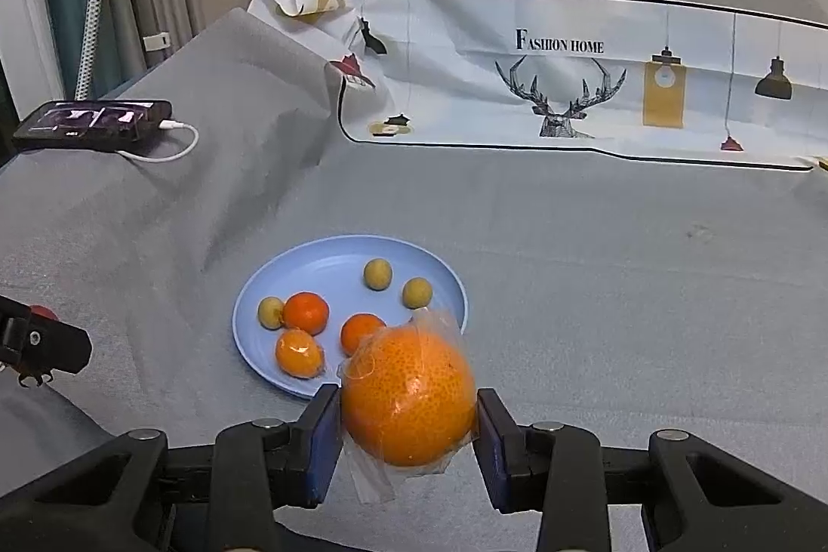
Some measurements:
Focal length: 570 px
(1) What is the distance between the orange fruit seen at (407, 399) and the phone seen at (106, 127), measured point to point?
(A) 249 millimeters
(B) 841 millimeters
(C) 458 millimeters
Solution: C
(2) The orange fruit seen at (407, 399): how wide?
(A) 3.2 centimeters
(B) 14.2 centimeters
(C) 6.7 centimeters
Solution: A
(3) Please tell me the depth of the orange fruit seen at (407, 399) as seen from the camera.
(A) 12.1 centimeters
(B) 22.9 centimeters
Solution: A
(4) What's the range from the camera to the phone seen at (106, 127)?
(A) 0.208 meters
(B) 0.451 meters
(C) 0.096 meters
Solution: B
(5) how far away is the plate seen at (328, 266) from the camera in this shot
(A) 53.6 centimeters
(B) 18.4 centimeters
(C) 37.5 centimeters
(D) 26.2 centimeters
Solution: A
